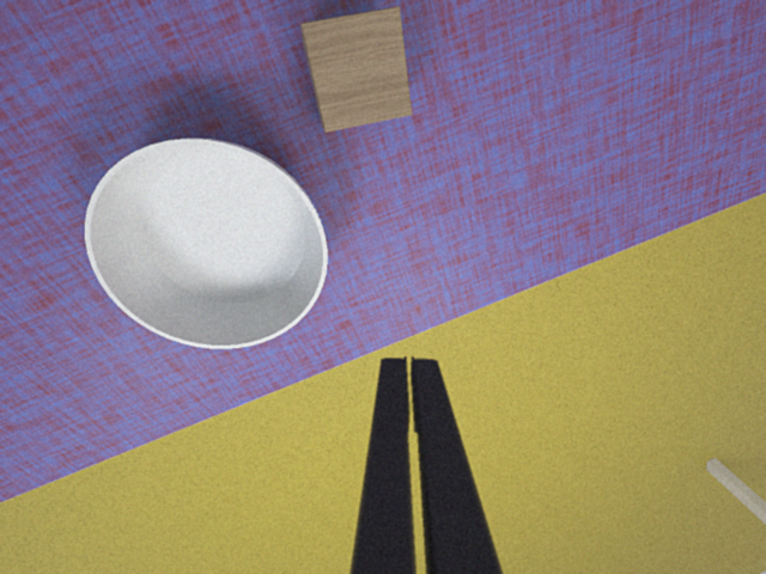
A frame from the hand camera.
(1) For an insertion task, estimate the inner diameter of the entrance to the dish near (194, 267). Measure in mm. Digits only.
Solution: 143
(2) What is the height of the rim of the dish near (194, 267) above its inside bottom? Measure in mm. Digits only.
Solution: 44
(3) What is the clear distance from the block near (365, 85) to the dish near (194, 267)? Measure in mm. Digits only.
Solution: 36
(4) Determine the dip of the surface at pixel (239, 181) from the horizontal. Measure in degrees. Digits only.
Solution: 0
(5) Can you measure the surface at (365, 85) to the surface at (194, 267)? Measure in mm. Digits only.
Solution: 188
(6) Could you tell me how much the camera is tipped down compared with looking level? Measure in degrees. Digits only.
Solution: 61
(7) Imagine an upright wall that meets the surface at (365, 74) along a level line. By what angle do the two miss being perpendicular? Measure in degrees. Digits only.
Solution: 0
